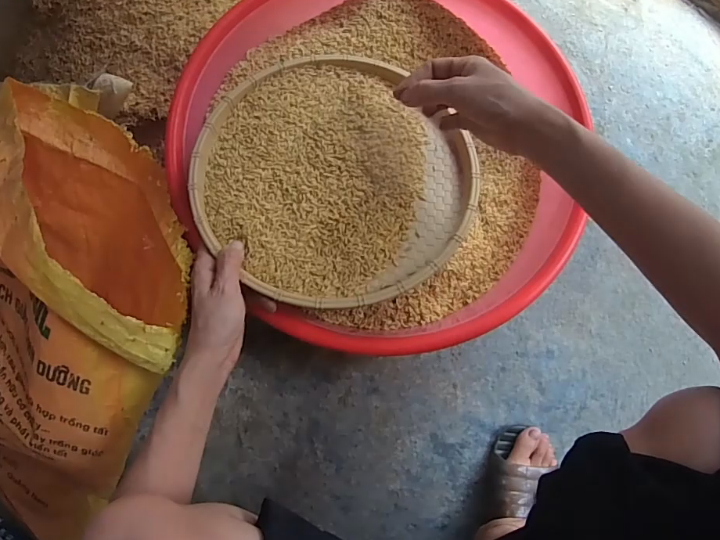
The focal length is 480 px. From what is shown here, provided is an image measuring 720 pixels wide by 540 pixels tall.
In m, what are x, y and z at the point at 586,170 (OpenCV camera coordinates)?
(0.152, -0.068, 0.295)

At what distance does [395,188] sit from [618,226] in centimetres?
20.9

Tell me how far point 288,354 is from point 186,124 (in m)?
0.295

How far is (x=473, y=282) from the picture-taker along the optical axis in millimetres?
520

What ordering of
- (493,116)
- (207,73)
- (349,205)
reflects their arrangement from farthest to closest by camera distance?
1. (207,73)
2. (349,205)
3. (493,116)

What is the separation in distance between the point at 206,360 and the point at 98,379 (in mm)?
138

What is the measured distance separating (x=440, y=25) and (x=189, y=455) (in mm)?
559

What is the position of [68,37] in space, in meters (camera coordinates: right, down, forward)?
(-0.389, -0.309, 0.499)

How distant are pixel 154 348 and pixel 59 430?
0.577 feet

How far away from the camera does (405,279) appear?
0.415m

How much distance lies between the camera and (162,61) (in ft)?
1.813

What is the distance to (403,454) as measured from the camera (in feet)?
1.847

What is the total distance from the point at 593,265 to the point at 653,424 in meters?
0.384

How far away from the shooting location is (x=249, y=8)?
48.0 centimetres

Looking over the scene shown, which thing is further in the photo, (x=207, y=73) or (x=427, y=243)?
(x=207, y=73)

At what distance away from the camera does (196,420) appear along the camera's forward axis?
36.3 centimetres

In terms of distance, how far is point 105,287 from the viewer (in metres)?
0.530

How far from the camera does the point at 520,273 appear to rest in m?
0.522

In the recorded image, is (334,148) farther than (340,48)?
No

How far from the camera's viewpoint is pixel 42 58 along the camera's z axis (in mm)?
505

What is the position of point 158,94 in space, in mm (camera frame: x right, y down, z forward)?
(-266, -231, 563)

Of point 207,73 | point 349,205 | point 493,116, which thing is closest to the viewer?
point 493,116

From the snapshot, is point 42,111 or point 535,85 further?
point 535,85
